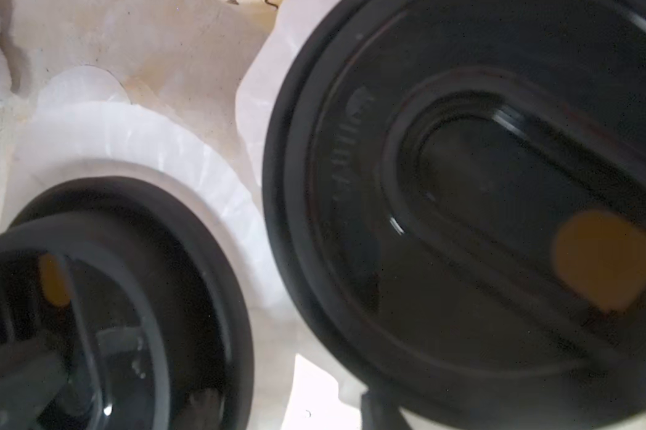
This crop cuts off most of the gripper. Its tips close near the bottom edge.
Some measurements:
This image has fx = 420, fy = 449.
Prompt: Sideways, where's the black lid seen at (526, 171) compared to the fingertips? (in cm) No need to be exact. Use a full sentence.
Response: In the left-right direction, the black lid seen at (526, 171) is displaced from the claw by 4 centimeters right.

Prompt: Based on the wrist camera, what up or down move of the end effector aligns it with the black lid seen at (526, 171)? (in cm) No need to be exact. Use a full sentence.
Response: Relative to where the jaws point in the wrist view, the black lid seen at (526, 171) is 6 centimeters up.

